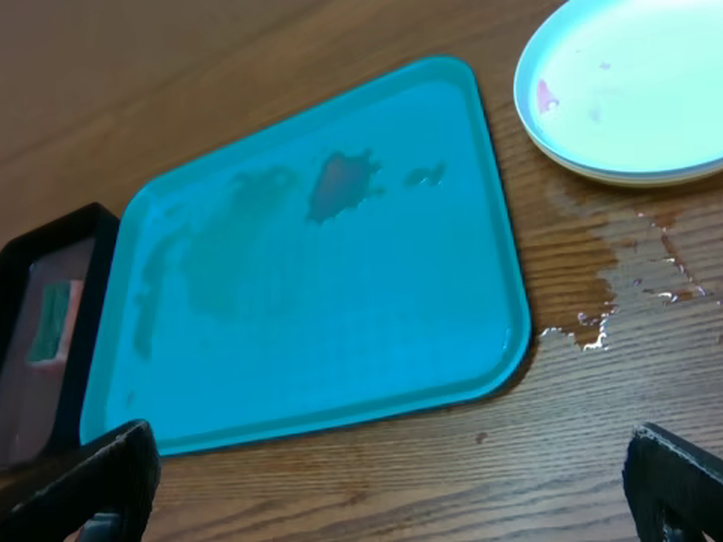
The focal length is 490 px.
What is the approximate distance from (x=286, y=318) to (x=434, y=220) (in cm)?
14.4

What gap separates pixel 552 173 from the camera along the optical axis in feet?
1.124

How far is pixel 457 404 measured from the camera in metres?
0.309

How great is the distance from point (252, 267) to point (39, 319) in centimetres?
26.1

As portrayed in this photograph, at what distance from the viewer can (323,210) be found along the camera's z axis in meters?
0.436

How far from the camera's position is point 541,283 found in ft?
1.030

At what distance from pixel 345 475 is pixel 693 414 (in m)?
0.211

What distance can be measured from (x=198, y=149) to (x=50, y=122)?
0.365 m

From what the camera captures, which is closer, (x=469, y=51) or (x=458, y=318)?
(x=458, y=318)

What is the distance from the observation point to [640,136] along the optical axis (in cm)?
31.2

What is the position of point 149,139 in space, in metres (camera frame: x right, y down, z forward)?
(-0.272, -0.170, 0.643)

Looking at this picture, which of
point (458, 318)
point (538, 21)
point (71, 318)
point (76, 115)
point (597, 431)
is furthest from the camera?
point (76, 115)

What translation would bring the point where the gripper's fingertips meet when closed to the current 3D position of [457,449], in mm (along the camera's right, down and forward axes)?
(54, 75, 203)

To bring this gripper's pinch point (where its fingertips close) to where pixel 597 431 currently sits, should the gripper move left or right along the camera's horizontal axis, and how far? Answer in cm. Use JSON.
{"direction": "right", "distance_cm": 12.6}

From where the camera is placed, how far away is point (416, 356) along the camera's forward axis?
0.336m

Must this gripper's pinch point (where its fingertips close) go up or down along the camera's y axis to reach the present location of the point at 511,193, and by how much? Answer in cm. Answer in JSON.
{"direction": "up", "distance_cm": 9.1}

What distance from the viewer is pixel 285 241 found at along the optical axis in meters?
0.443

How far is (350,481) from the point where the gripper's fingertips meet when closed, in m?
0.253

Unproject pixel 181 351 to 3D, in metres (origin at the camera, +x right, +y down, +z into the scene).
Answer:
(-0.161, 0.073, 0.450)

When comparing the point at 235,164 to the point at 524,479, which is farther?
the point at 235,164

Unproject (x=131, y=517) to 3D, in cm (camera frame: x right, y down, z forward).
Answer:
(-4.1, 4.4, 8.9)

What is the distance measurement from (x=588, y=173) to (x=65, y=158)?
28.73 inches

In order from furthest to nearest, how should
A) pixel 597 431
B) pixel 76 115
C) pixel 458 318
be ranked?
pixel 76 115
pixel 458 318
pixel 597 431

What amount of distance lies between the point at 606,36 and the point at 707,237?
175mm

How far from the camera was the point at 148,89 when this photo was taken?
70.5 cm

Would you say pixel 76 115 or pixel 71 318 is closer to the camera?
pixel 71 318

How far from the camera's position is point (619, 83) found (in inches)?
13.16
